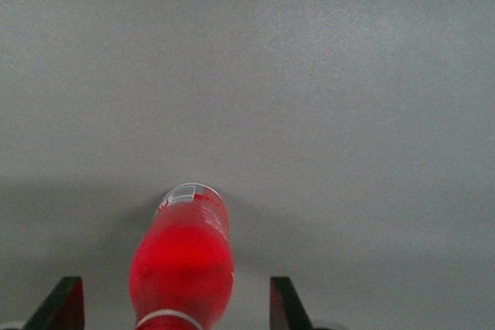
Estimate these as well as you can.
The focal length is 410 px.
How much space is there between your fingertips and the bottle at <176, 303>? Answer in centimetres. 0.5 cm
